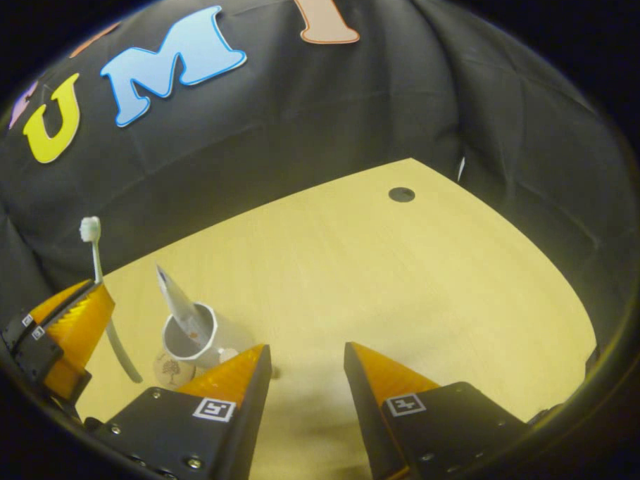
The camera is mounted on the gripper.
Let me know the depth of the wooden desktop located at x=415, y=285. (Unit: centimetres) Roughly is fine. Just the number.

30

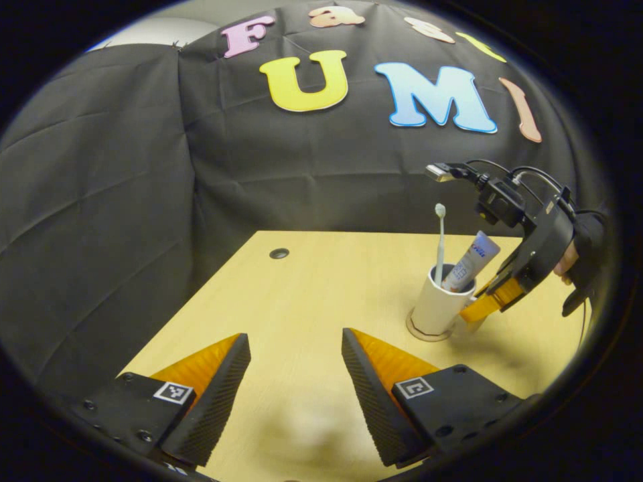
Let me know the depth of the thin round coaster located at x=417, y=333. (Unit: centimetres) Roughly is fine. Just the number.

31

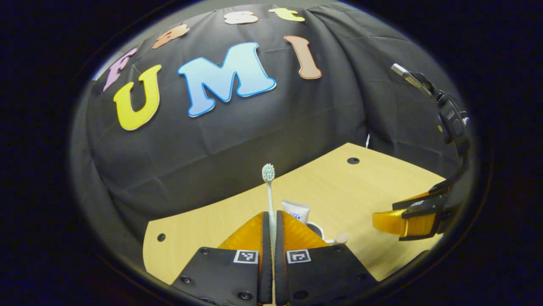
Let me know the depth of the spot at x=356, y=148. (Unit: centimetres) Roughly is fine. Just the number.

60

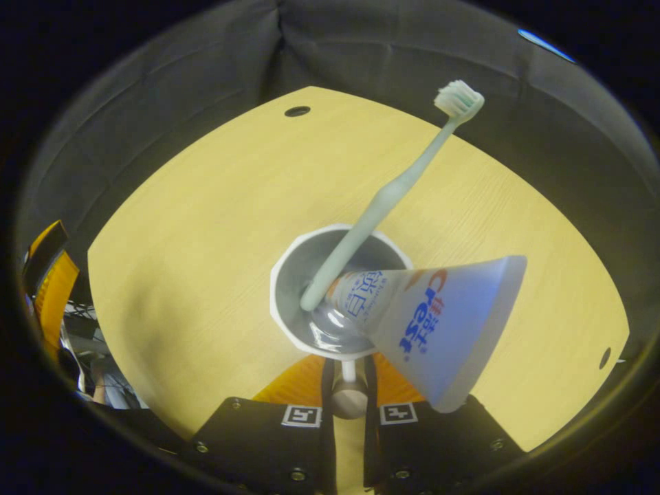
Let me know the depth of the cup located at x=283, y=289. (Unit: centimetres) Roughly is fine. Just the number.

13

